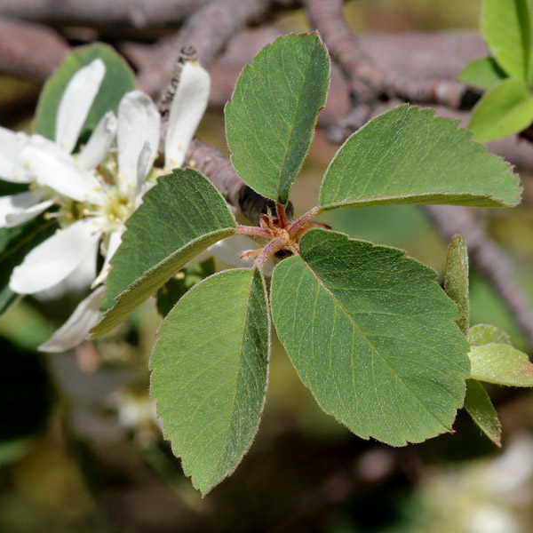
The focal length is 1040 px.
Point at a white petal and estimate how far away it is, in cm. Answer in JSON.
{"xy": [186, 112], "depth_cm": 12.1}
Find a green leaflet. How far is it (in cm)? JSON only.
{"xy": [212, 373], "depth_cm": 10.5}
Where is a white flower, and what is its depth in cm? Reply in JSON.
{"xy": [78, 185], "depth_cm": 12.3}
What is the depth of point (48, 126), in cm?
13.5
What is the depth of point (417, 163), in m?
0.106
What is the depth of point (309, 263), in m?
0.105
